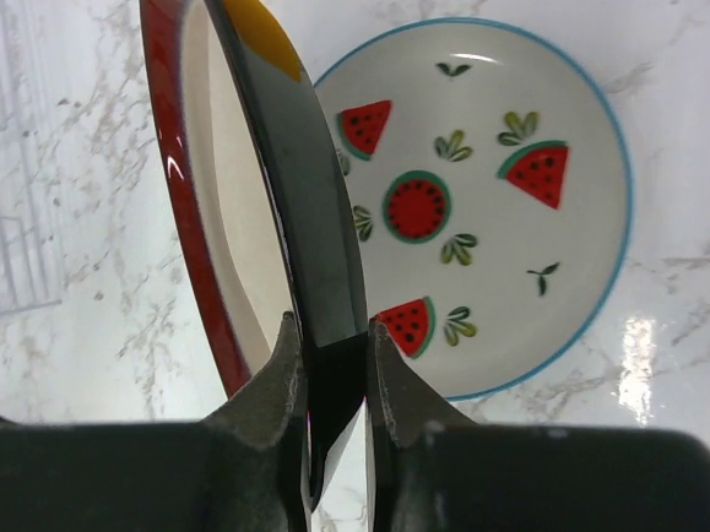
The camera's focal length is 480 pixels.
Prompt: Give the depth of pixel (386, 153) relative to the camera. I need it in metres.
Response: The depth is 0.282 m.

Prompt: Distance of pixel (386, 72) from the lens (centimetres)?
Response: Around 27.8 cm.

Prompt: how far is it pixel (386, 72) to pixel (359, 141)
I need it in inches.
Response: Roughly 1.6 in in a straight line.

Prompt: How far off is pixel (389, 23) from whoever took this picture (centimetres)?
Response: About 29.1 cm from the camera.

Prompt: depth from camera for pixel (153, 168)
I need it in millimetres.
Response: 377 mm.

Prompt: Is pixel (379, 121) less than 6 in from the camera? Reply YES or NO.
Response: NO

